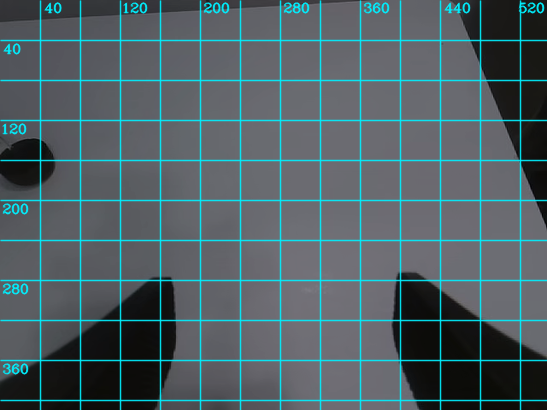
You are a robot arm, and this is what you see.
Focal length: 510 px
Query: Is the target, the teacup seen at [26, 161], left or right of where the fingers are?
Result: left
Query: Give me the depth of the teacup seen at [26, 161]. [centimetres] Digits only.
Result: 45.0
